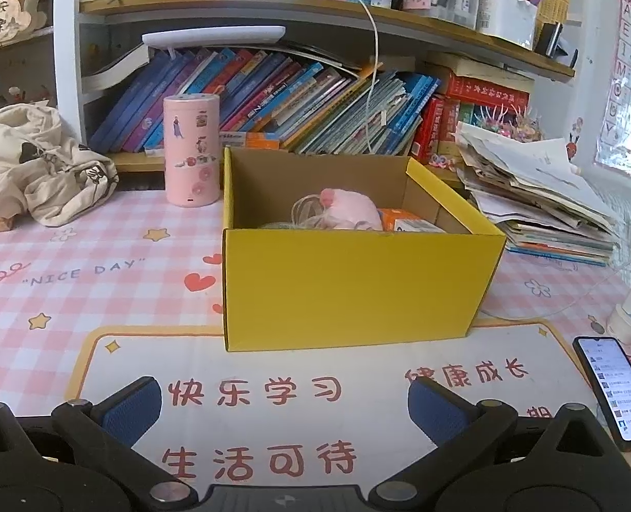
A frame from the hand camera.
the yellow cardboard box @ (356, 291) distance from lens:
31.0 cm
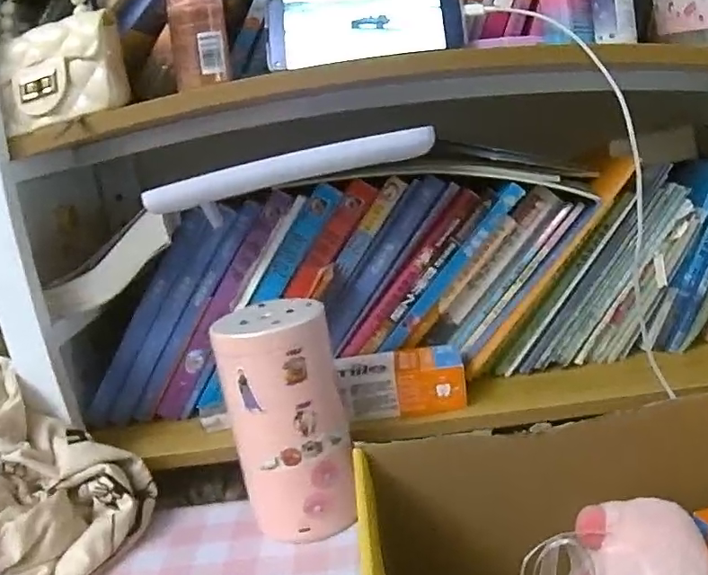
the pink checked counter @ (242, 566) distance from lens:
45.3 cm
